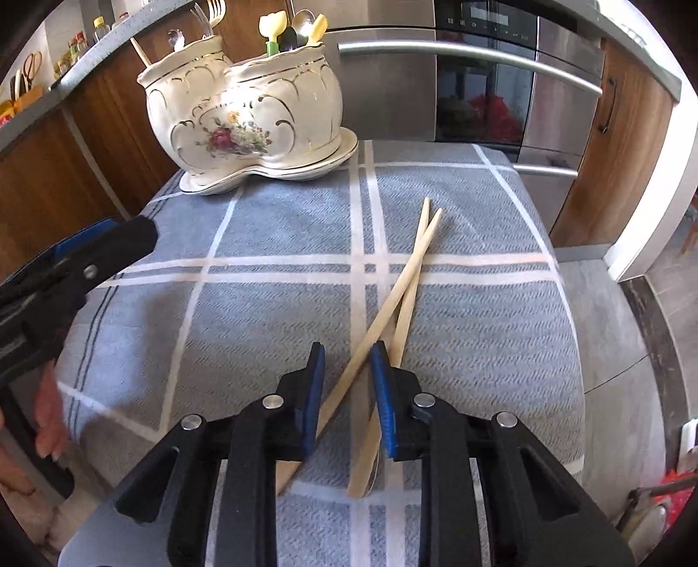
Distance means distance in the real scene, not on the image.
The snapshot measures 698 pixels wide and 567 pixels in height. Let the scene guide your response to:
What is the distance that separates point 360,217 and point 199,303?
128 millimetres

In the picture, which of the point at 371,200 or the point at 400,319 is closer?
the point at 400,319

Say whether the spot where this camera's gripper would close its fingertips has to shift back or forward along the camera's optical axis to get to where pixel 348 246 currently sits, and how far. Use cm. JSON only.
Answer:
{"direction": "forward", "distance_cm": 4.5}

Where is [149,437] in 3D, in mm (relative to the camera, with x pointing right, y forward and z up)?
(-118, 110, -91)

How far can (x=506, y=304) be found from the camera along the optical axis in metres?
0.133

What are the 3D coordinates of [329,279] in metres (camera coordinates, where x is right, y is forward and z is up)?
(-0.010, 0.160, 0.004)

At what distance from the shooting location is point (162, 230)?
0.223m

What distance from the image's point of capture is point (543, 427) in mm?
91

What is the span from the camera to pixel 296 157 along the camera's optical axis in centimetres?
19.5

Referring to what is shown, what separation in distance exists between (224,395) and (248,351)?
2.9 centimetres

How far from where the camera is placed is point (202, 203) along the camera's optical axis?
0.237m

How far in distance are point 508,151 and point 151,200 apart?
616 millimetres

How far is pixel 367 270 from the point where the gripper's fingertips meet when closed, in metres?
0.057

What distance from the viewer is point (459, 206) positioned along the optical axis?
18.2cm

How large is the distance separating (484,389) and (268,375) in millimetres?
108

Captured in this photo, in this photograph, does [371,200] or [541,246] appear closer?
[541,246]

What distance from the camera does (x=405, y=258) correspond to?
0.161 meters

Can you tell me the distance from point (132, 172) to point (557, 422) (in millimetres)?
684

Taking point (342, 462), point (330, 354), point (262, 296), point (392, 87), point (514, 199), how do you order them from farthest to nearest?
point (392, 87) → point (514, 199) → point (262, 296) → point (330, 354) → point (342, 462)

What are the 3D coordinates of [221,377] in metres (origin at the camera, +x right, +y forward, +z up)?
(-0.069, 0.131, -0.050)

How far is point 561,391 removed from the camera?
3.87 inches

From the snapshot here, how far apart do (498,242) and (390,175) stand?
10.8cm

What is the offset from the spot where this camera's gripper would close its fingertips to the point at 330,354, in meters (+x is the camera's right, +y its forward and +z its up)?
(-0.009, 0.003, 0.002)

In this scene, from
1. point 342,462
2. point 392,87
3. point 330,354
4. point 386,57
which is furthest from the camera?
point 392,87

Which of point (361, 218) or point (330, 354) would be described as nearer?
point (330, 354)

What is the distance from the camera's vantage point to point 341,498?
0.297ft

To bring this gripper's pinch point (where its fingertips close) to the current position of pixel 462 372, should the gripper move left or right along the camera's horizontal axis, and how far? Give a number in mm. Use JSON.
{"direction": "right", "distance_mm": 56}
